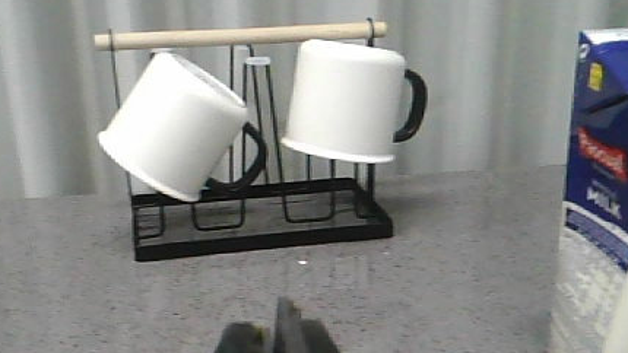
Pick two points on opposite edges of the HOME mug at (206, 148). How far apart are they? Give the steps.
Real size ~ 12.4 cm
Endpoints: (129, 95), (251, 180)
Size in the image = sqrt((251 - 129)**2 + (180 - 95)**2) = 149 px
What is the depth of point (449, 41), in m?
0.765
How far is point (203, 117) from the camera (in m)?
0.538
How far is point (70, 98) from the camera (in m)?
0.737
